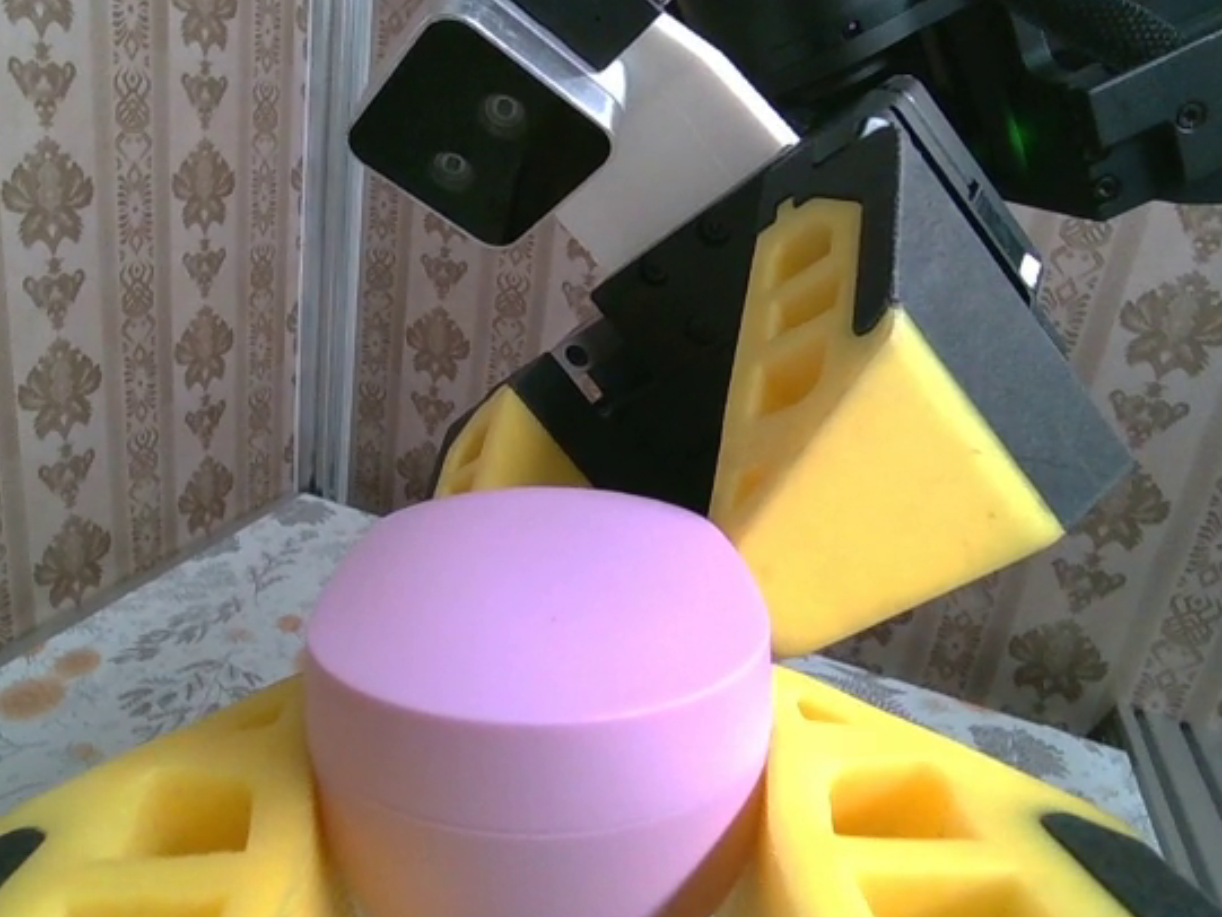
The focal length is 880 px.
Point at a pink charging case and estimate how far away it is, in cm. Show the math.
Location: (538, 669)
Edges: (308, 714), (771, 714)
Span in the image = 771 - 308 = 463 px
Real span ~ 3.5 cm
Distance from the camera = focal length * real span / span in the image = 880 * 3.5 / 463 = 6.7 cm
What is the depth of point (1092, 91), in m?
0.20
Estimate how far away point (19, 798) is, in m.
0.47
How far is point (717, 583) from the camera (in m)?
0.07
